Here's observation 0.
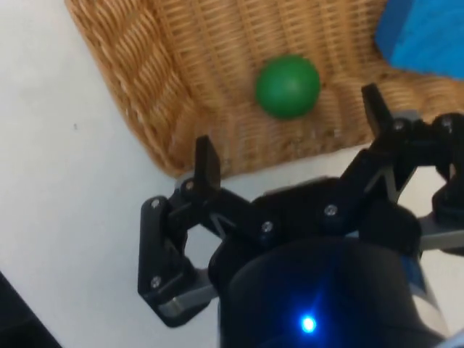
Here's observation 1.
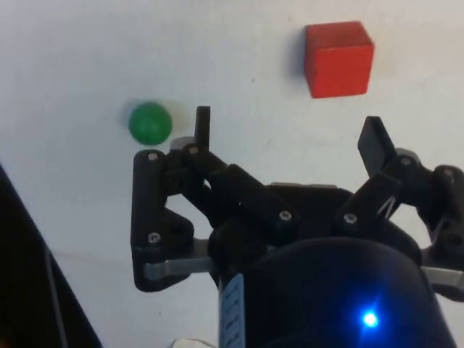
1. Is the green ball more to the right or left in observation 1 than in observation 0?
Left
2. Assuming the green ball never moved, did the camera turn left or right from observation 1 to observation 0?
Left
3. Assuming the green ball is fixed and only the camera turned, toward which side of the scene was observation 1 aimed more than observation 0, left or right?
Right
